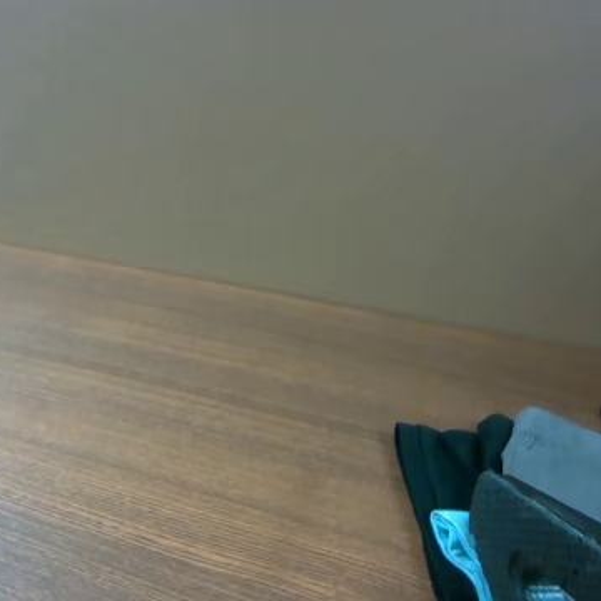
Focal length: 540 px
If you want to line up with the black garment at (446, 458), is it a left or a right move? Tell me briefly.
The black garment at (446, 458) lies to the gripper's right.
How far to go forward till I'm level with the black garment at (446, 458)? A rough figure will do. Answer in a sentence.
Along the gripper's pointing direction, the black garment at (446, 458) lies ahead of the fingertips by 22 cm.
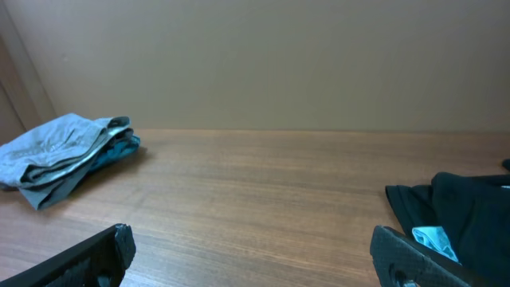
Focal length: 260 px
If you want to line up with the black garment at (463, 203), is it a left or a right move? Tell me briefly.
The black garment at (463, 203) lies to the gripper's right.
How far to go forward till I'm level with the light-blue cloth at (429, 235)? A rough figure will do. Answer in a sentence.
Along the gripper's pointing direction, the light-blue cloth at (429, 235) lies ahead of the fingertips by 14 cm.
